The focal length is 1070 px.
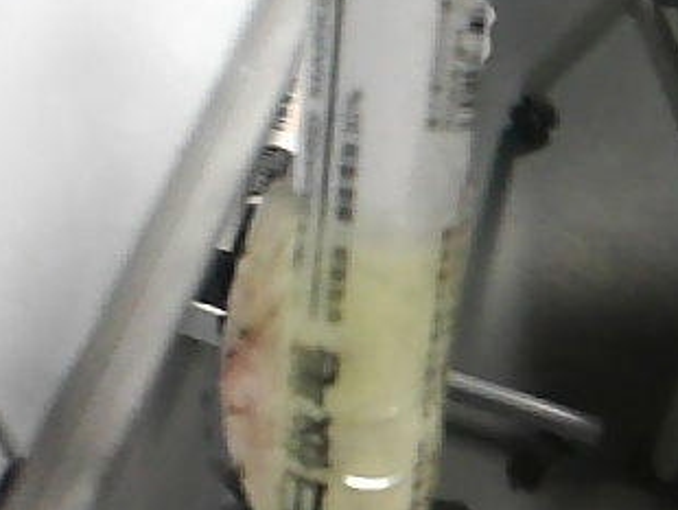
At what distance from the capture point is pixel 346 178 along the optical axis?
0.252 feet

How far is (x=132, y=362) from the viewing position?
0.243 m

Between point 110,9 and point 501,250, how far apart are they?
3.636 feet

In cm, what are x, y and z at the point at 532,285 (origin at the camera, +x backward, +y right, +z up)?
(-131.6, 23.7, -3.8)

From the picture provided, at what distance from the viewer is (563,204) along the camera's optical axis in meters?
1.388

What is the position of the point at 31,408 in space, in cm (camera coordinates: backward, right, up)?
(-22.7, -6.5, -3.2)

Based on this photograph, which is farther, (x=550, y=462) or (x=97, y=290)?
(x=550, y=462)

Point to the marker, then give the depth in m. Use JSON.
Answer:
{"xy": [375, 230], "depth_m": 0.077}

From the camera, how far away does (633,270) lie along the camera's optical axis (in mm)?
1341

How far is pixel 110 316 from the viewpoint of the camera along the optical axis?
24.5 cm

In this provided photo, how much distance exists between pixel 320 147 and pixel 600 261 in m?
1.308

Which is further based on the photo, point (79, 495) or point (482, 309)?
point (482, 309)

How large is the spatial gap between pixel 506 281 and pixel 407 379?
1.248 metres

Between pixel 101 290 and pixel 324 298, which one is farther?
pixel 101 290

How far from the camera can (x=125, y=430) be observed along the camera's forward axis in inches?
9.34

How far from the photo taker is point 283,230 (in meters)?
0.094

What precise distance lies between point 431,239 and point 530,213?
1.320 m

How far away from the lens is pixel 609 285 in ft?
4.351
